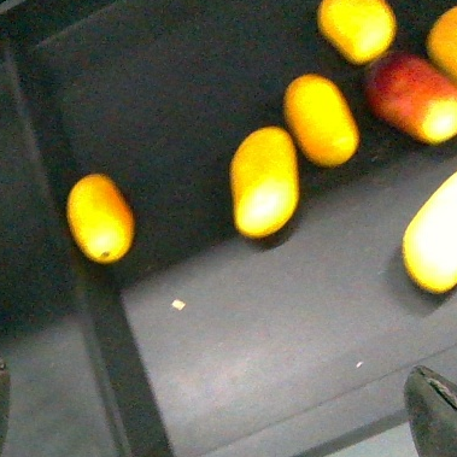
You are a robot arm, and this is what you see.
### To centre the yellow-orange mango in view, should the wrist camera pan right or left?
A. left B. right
A. left

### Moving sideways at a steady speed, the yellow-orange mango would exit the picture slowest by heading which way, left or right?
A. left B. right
B. right

